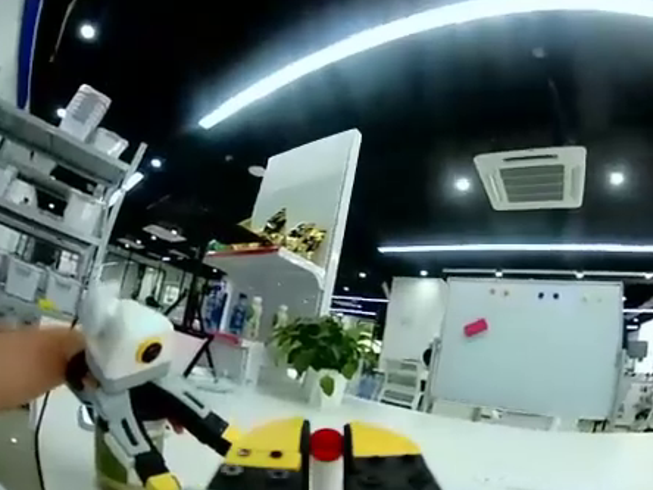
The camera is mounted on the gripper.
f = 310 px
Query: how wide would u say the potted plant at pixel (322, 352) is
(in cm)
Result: About 23.8 cm.
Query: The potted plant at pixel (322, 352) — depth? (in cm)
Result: About 96.7 cm.
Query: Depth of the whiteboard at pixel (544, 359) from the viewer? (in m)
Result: About 1.062 m.
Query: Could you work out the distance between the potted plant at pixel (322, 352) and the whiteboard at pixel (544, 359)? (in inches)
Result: About 37.6 in.
